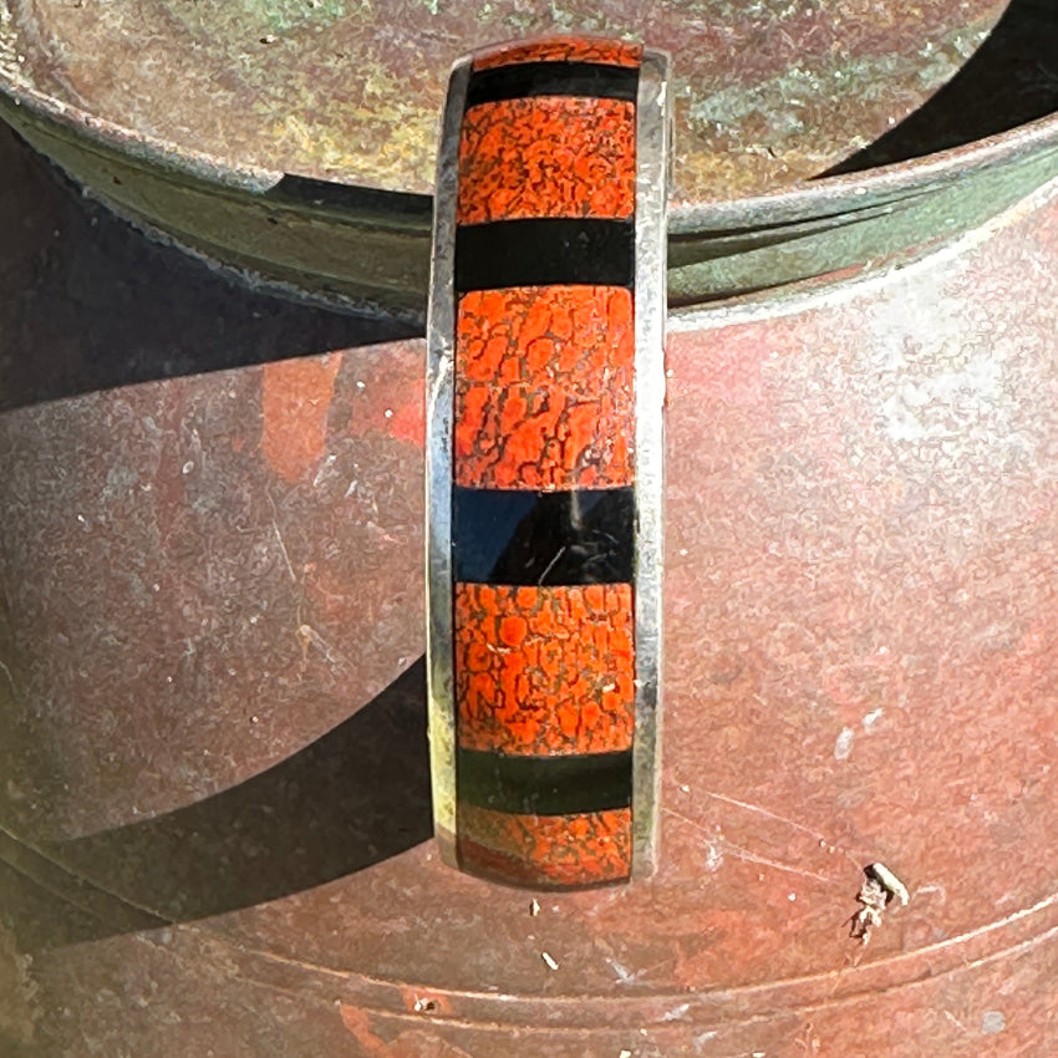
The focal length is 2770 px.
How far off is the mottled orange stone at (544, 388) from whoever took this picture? Around 19.3 centimetres
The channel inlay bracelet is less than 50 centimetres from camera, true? Yep
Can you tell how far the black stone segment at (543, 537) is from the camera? Around 19.5 centimetres
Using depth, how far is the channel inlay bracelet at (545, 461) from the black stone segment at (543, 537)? Around 0.5 centimetres
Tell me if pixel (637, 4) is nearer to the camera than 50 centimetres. Yep
